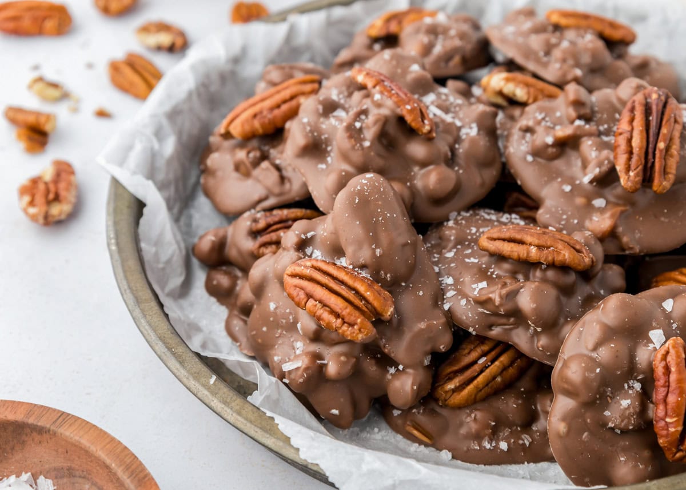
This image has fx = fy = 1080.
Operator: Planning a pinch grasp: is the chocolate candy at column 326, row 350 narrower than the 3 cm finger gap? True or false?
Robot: False
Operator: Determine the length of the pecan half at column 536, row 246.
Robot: About 3.2 cm
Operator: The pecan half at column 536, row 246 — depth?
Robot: About 29.8 cm
